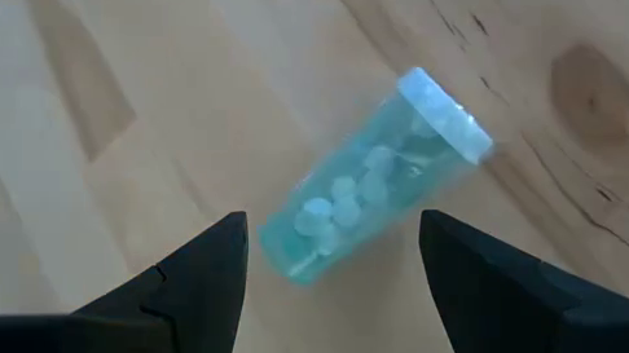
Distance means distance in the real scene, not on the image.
Q1. Please compute the straight-line distance between pixel [441, 85] and pixel [623, 193].
A1. The real-world distance between pixel [441, 85] and pixel [623, 193] is approximately 5.0 cm.

Q2. Give me the depth of pixel [122, 189].
A2. The z-distance from the camera to pixel [122, 189] is 16.0 cm.

Q3. Distance of pixel [71, 3] from the lens?
A3. The distance from the camera to pixel [71, 3] is 16.7 cm.

Q4. Let me know the depth of pixel [111, 126].
A4. Pixel [111, 126] sits 16.1 cm from the camera.

Q5. Along the viewing direction, how far away is pixel [441, 85]?
A5. In camera coordinates, pixel [441, 85] has a depth of 11.6 cm.

Q6. Depth to pixel [56, 243], please.
A6. The scene depth at pixel [56, 243] is 17.5 cm.

Q7. Camera-to-pixel [623, 193] range?
A7. Pixel [623, 193] has a depth from the camera of 10.2 cm.

Q8. Where along the depth axis is pixel [523, 26], counting from the camera?
A8. In this image, the depth of pixel [523, 26] is roughly 10.8 cm.

